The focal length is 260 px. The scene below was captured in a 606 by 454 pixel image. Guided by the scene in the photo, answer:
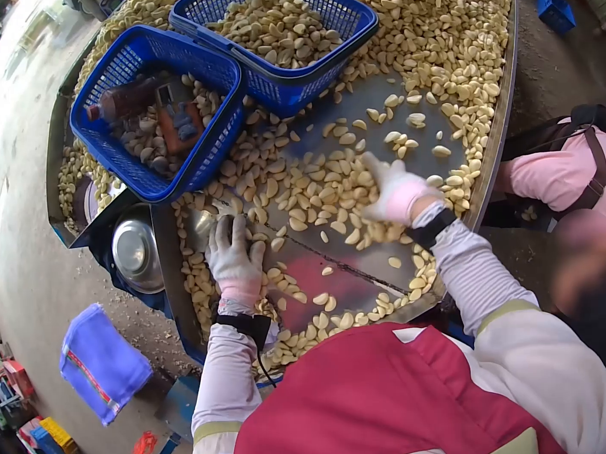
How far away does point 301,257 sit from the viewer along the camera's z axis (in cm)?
48.4

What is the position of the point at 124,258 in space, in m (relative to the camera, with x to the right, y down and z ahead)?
(-0.383, 0.071, 0.460)

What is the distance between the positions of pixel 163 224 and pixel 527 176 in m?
0.717

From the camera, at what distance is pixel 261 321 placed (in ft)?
1.555

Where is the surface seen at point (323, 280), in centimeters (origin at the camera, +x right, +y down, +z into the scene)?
(3.8, 10.3, 48.9)

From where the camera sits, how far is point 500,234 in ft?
4.152

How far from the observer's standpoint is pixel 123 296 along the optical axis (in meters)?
1.333

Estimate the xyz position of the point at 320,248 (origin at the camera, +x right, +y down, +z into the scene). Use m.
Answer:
(0.031, 0.040, 0.481)

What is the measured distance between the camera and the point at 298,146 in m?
0.482

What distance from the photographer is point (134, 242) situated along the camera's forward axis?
45.4 centimetres

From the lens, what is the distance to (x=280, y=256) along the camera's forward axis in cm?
48.7

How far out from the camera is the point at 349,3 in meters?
0.325

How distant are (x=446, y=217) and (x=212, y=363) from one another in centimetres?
41.5

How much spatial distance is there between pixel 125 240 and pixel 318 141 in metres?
0.447

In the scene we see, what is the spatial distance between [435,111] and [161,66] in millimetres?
612

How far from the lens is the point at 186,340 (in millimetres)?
452

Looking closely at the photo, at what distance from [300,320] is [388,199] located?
0.941 ft

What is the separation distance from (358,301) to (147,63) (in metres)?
0.689
